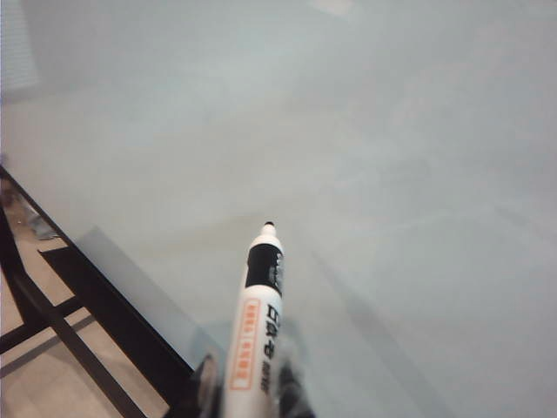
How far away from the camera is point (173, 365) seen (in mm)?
414

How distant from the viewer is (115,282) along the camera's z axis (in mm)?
487

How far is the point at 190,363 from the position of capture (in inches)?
16.81

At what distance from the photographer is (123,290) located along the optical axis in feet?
1.569

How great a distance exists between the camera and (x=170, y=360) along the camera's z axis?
41.7cm

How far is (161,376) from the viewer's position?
402 millimetres

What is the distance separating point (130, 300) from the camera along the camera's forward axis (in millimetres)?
471

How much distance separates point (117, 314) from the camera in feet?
1.483

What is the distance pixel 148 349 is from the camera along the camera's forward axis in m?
0.423
